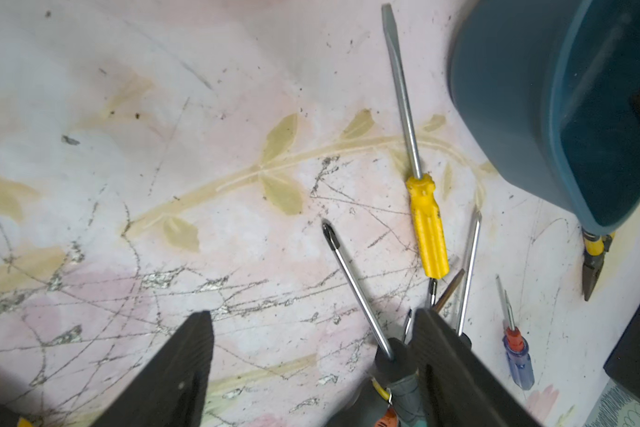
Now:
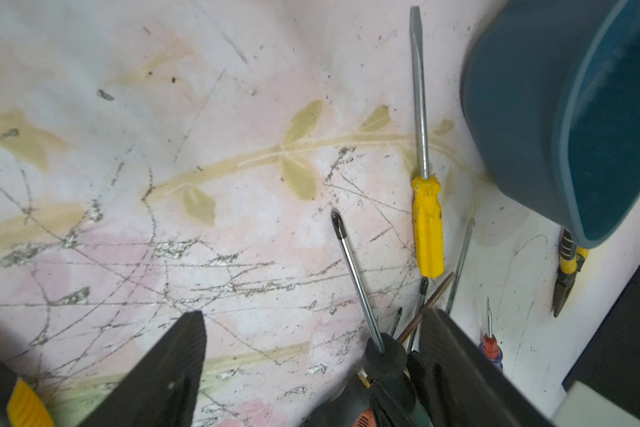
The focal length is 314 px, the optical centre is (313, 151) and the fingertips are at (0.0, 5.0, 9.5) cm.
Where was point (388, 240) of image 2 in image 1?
[388, 244]
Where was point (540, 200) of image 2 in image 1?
[543, 188]
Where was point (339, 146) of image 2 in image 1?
[322, 157]
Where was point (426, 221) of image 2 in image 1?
[424, 221]
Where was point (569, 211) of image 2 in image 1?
[572, 199]
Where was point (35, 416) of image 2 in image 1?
out of view
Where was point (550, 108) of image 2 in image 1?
[536, 96]
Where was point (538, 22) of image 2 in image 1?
[519, 4]
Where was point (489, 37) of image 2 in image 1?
[472, 24]
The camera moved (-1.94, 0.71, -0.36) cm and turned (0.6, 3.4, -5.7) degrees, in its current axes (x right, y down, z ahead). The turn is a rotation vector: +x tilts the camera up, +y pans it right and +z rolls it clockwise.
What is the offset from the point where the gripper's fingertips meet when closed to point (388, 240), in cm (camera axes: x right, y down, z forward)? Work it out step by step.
Same point in image 1: (388, 244)
Lens distortion: small
Without the rotation = (388, 244) rotated by (-0.6, -3.4, 5.7) degrees = (359, 253)
Shift in x = 359 - 388 = -29 px
Pixels from centre = 359 - 313 = 46 px
Depth = (focal length × move right - pixels from centre × move ahead) / shift = (314 × (-1.94) - 46 × (-0.36)) / (-29) = (-609.16 - (-16.56)) / (-29) = -592.6 / (-29) = 20.4 cm
Right of the camera ≈ 4.9 cm
Down from the camera ≈ 5.4 cm
Offset = (right, down, depth) - fingertips = (4.9, 5.4, 20.4) - (0.0, 5.0, 9.5) = (4.9, 0.4, 10.9) cm
Would the fingertips close on that exact spot? no
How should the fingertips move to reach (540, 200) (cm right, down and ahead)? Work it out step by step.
Same point in image 1: (543, 188)
Lens distortion: small
Without the rotation = (543, 188) rotated by (-0.6, -3.4, 5.7) degrees = (511, 211)
Shift in x = 511 - 540 = -29 px
Pixels from centre = 511 - 313 = 198 px
Depth = (focal length × move right - pixels from centre × move ahead) / shift = (314 × (-1.94) - 198 × (-0.36)) / (-29) = (-609.16 - (-71.28)) / (-29) = -537.88 / (-29) = 18.5 cm
Right of the camera ≈ 13.4 cm
Down from the camera ≈ 2.7 cm
Offset = (right, down, depth) - fingertips = (13.4, 2.7, 18.5) - (0.0, 5.0, 9.5) = (13.4, -2.3, 9.0) cm
Would the fingertips close on that exact spot? no
